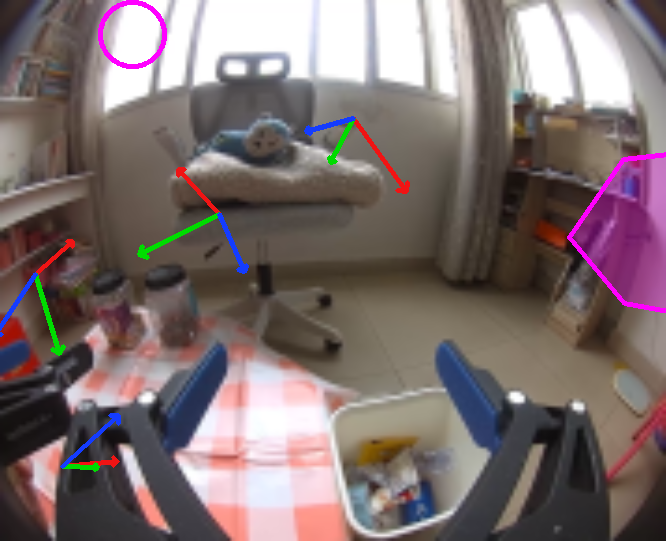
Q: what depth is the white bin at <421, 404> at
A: Around 38.1 centimetres.
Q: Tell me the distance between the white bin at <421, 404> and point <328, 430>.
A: Around 16.9 centimetres.
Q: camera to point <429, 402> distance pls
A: Around 38.2 centimetres.
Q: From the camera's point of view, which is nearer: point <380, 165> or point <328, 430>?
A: Point <328, 430>.
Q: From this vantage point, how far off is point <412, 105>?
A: Around 117.3 centimetres.
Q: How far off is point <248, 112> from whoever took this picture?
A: Around 87.0 centimetres.
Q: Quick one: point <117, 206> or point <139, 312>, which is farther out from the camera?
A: Point <117, 206>.
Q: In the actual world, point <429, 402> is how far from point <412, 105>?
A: Around 143.3 centimetres.
